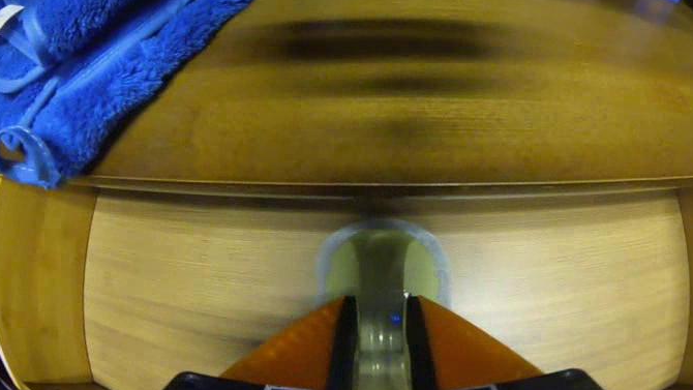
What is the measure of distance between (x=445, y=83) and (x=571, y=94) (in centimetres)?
4.4

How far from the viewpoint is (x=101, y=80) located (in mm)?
88

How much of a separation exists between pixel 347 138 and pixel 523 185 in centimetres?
5.1

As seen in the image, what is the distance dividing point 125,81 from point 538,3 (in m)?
0.174

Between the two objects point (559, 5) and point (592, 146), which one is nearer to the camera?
point (592, 146)

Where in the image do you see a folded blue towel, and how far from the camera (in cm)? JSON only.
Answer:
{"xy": [127, 21], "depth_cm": 9.2}

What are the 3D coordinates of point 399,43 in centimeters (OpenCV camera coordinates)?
(1.8, -6.0, 10.6)

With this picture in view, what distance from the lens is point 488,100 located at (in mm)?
92

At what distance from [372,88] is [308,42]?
3.5cm

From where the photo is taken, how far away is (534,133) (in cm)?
8.6

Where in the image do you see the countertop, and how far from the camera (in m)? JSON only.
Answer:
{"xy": [437, 112], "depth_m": 0.093}

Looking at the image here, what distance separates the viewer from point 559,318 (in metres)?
0.096

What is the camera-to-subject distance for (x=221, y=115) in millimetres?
102

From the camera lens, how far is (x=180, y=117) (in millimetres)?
104

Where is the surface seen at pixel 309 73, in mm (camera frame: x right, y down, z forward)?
(-13, -45, 104)

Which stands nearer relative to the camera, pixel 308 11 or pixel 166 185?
pixel 166 185

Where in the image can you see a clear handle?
(384, 268)

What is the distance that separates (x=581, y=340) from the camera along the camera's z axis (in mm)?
91

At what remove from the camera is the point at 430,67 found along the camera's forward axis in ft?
0.328
